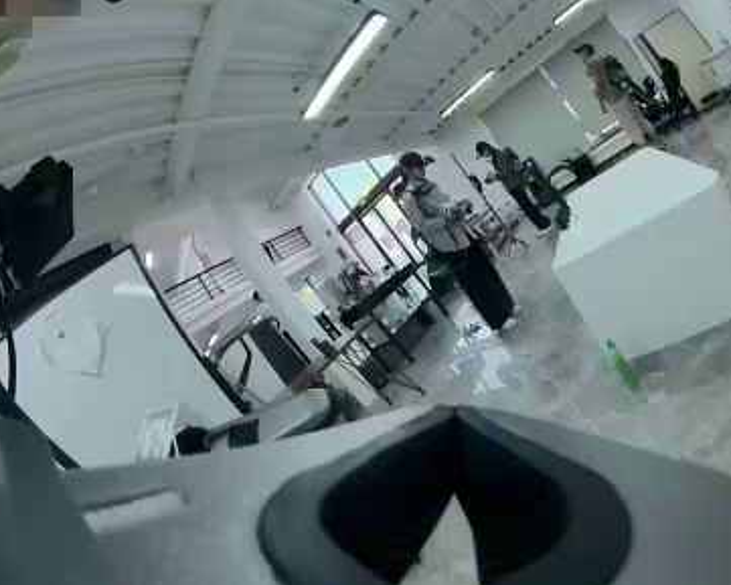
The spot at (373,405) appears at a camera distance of 2.8 m.
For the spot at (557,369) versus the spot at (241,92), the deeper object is the spot at (241,92).
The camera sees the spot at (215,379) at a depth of 1.2 m.
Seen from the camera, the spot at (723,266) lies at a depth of 0.6 m.
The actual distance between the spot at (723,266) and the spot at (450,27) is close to 3.6 m.
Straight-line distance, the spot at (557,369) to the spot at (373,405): 1.8 m.
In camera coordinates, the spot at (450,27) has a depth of 2.6 m.
